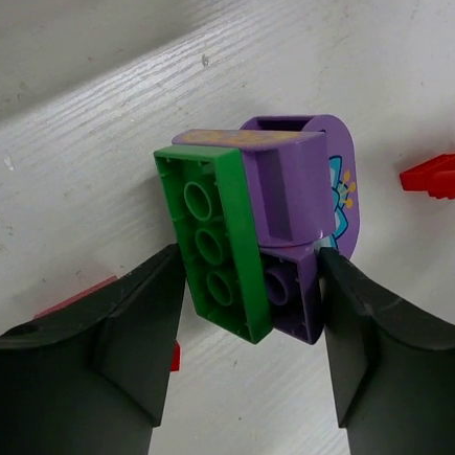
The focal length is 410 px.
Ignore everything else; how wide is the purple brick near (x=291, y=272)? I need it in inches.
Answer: around 0.6 inches
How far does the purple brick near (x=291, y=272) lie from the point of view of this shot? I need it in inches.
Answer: around 4.9 inches
